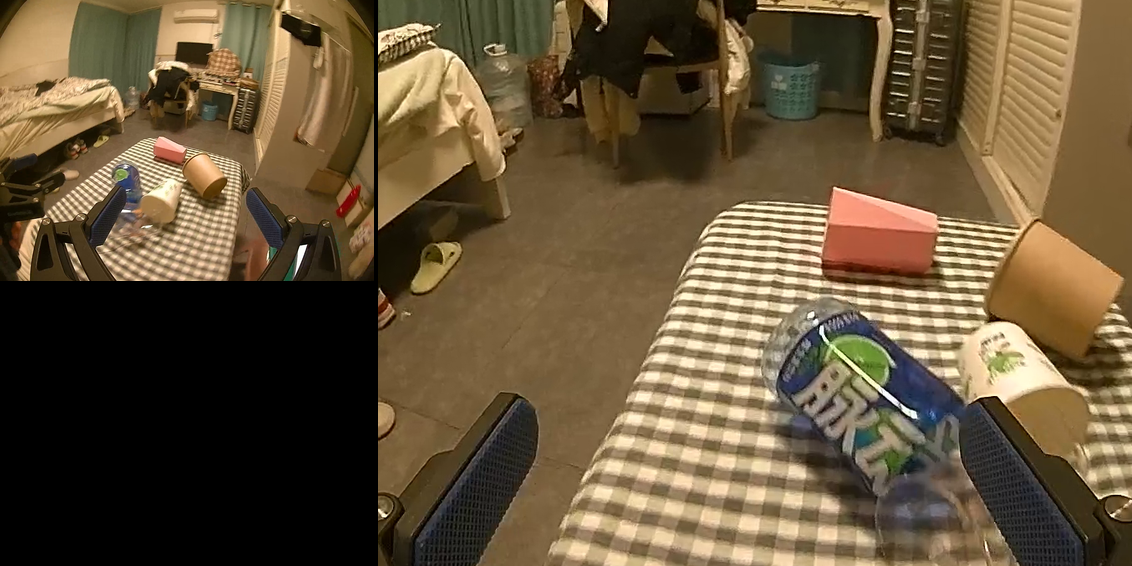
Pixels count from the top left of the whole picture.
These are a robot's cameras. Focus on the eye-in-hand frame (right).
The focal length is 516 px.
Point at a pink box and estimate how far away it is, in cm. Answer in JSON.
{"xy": [875, 236], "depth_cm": 41.1}
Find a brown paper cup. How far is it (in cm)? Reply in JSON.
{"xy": [1055, 287], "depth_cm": 30.7}
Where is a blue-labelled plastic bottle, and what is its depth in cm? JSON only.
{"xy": [863, 404], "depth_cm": 23.1}
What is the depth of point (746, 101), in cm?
264.5
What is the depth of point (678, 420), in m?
0.292
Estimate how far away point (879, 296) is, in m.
0.403
